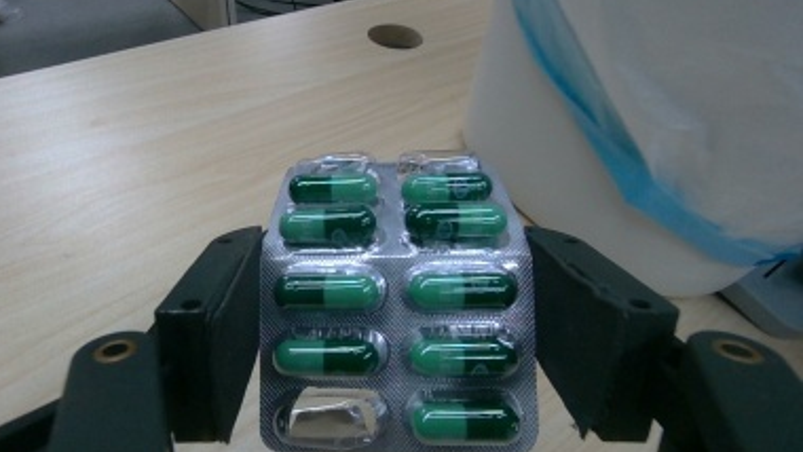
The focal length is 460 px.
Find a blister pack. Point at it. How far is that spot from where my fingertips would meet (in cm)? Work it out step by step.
Where the fingertips would meet: pixel (394, 256), depth ≈ 11.4 cm
Blister pack: pixel (396, 307), depth ≈ 9.2 cm
Ahead = object depth - fingertip depth = 9.2 - 11.4 = -2.2 cm
Right of the fingertips ≈ -0.1 cm
Down from the fingertips ≈ 0.9 cm
Total distance = √(ahead² + right² + down²) = √((-2.2)² + (-0.1)² + 0.9²) = 2.4 cm
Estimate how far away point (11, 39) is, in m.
1.568
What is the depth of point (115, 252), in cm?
22.1
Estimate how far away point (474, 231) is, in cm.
9.6
